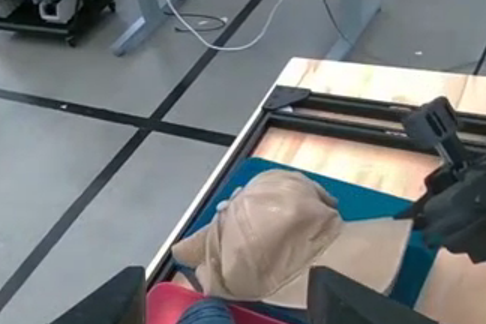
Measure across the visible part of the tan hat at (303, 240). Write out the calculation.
True size ≈ 19.8 cm
Edge pixels: (204, 227), (402, 254)
Size in pixels = √((402 - 204)² + (254 - 227)²) = 200 px
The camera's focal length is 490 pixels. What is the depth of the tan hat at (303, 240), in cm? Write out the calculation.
Distance = focal length × true size / size in pixels = 490 × 19.8 / 200 = 48.5 cm
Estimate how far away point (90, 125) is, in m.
2.47
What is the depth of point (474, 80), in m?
0.73
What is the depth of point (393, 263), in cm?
45.8
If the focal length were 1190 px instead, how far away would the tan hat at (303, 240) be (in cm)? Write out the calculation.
Distance = focal length × true size / size in pixels = 1190 × 19.8 / 200 = 117.8 cm
